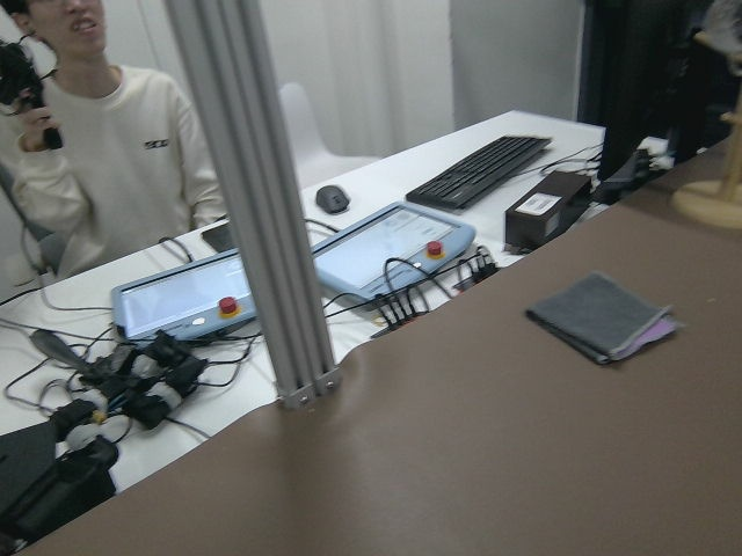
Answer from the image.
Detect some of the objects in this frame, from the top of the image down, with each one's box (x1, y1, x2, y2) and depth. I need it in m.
1. silver aluminum post: [166, 0, 339, 408], 0.393 m
2. black monitor: [580, 0, 711, 203], 0.816 m
3. wooden stand: [671, 89, 742, 229], 0.824 m
4. black keyboard: [406, 136, 551, 210], 1.205 m
5. black box: [504, 171, 591, 253], 0.988 m
6. black computer mouse: [315, 184, 350, 214], 1.190 m
7. gray folded cloth: [526, 271, 676, 364], 0.623 m

